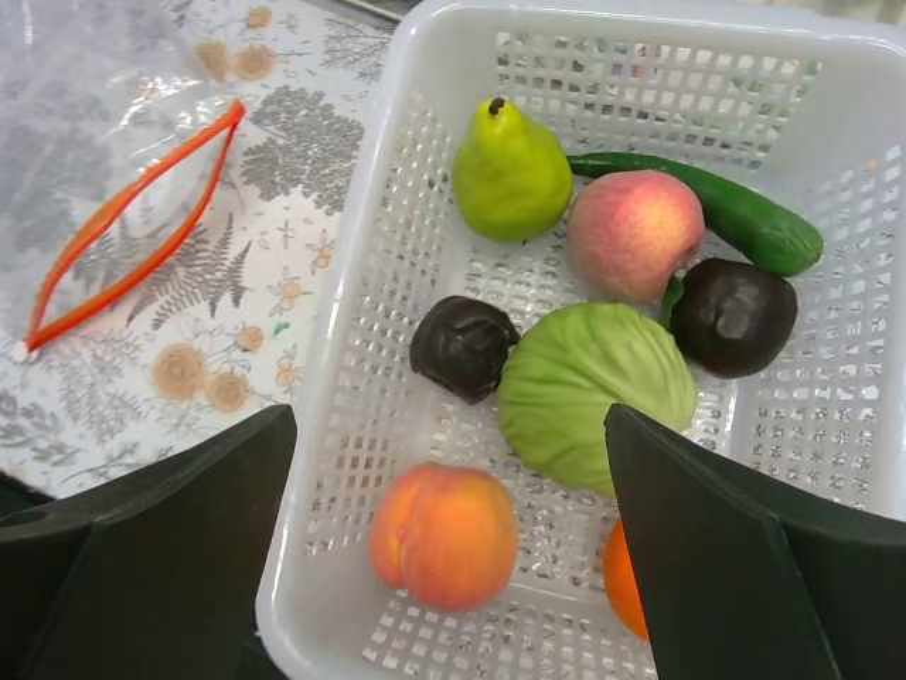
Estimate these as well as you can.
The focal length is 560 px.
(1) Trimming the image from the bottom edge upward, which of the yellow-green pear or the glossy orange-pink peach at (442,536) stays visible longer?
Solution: the yellow-green pear
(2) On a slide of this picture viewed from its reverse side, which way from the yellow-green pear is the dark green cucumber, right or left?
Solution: left
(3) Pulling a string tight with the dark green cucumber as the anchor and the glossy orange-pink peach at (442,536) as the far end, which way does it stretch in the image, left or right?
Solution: left
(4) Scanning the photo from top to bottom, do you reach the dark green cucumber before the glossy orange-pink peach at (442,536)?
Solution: yes
